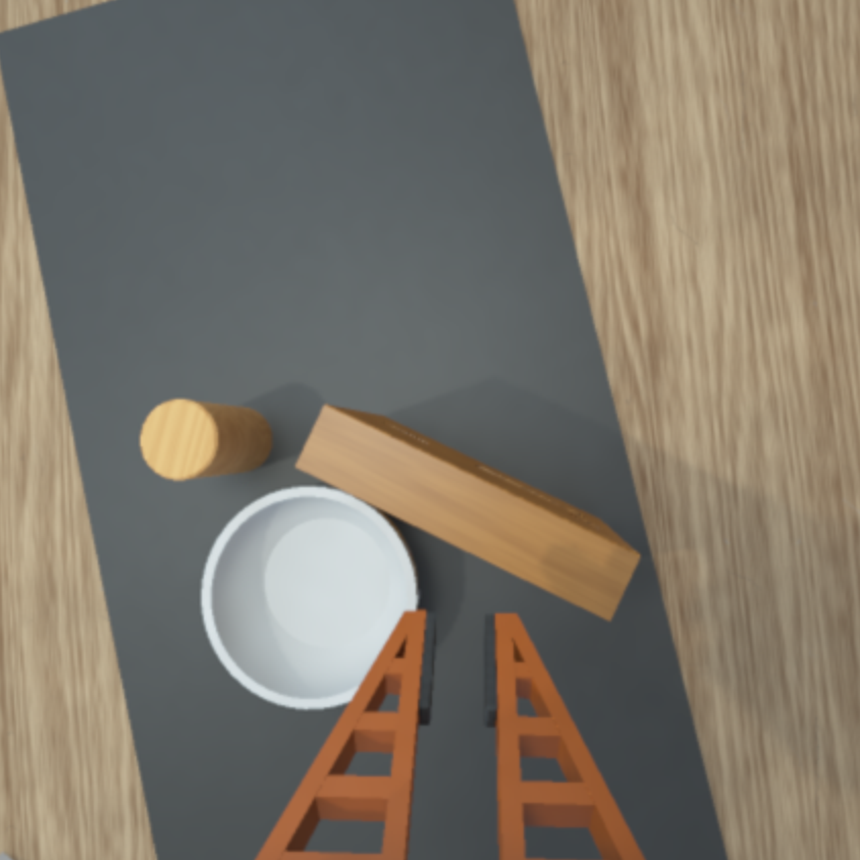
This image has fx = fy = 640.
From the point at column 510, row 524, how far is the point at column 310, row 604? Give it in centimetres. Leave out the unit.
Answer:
12.6
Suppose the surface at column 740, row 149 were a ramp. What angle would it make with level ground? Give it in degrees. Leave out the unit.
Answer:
0
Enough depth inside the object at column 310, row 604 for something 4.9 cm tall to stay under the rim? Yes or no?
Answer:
No.
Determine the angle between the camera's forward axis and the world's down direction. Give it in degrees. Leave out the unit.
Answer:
7
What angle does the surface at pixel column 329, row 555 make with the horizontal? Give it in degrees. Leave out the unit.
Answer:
0
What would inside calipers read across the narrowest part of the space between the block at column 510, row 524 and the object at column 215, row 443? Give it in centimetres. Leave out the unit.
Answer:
4.0
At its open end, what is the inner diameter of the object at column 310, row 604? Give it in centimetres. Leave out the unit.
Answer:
7.8
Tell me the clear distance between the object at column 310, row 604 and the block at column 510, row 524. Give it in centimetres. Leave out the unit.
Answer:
1.1
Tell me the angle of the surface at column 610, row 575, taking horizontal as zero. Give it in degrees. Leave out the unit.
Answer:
0
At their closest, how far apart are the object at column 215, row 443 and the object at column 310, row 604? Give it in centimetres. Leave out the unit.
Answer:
1.6
